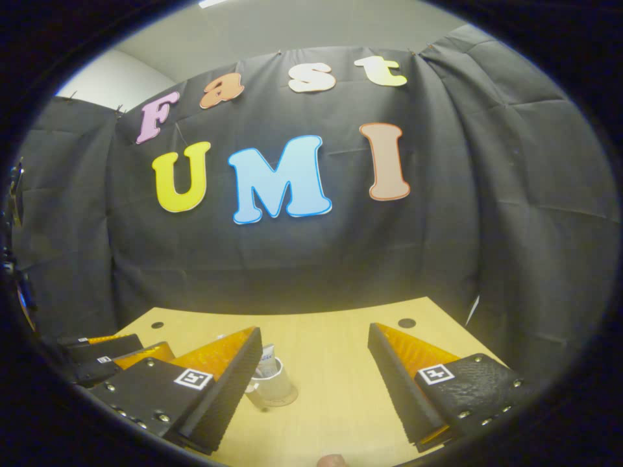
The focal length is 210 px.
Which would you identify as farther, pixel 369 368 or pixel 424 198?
pixel 424 198

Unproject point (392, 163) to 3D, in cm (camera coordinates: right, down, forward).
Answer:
(26.3, -26.3, 60.9)

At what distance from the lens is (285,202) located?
67.1 cm

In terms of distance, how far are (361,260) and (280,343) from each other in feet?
1.251

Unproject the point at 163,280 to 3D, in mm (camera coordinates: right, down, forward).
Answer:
(-649, 228, 724)

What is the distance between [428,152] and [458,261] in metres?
0.456

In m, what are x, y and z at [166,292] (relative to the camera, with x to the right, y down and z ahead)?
(-0.646, 0.294, 0.726)

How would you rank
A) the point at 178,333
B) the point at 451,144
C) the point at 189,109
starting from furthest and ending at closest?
the point at 189,109
the point at 451,144
the point at 178,333

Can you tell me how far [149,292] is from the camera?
0.724 metres

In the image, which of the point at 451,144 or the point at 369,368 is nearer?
the point at 369,368

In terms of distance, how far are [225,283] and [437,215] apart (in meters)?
0.808

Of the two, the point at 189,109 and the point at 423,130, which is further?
the point at 189,109

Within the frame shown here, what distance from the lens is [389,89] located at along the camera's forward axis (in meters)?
0.583

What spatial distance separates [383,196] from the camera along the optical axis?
24.50 inches

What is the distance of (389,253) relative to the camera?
645 millimetres

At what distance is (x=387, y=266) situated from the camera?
2.136 feet

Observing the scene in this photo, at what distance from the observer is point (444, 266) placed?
0.624 meters

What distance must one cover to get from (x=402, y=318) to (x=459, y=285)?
328 millimetres

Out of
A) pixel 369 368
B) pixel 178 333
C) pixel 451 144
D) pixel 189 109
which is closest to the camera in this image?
pixel 369 368

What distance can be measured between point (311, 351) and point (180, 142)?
1.004 m

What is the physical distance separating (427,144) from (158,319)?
1.238 m

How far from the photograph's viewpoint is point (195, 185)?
0.712 metres

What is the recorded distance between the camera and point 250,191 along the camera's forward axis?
2.259 ft
